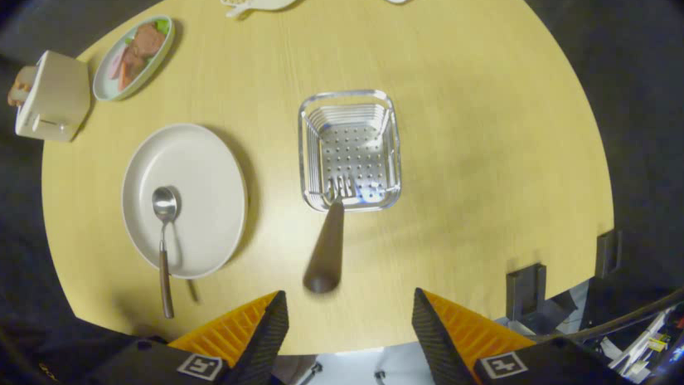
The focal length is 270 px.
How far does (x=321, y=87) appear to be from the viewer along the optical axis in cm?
31.7

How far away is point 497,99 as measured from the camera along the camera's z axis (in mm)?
300

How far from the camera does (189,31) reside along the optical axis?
34.0 cm

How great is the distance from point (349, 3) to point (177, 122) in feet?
1.077

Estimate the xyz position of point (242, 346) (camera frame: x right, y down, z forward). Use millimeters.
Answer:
(-39, 67, 84)

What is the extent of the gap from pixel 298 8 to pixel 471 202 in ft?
1.358

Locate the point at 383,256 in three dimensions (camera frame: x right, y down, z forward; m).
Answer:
(0.046, 0.083, 0.297)

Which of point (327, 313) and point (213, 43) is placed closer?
point (327, 313)

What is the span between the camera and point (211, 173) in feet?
1.012

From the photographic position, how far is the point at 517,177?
29.3 cm

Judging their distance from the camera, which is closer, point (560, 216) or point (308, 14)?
point (560, 216)

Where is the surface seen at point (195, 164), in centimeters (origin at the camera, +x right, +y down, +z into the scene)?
(-18.8, -4.1, 31.0)

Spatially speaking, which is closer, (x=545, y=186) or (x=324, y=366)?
(x=545, y=186)

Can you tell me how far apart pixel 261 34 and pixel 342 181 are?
289mm

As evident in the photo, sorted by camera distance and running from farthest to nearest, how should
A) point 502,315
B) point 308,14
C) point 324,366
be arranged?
1. point 324,366
2. point 308,14
3. point 502,315

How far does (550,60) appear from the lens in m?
0.297

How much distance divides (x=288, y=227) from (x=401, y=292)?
159 millimetres

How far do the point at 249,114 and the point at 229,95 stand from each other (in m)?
0.052

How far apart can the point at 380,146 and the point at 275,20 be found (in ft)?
0.953

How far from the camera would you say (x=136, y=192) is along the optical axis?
0.305 m

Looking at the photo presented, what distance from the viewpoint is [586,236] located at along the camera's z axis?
0.276m

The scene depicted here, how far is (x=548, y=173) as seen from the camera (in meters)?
0.290

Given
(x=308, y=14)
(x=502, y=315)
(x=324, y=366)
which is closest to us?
(x=502, y=315)
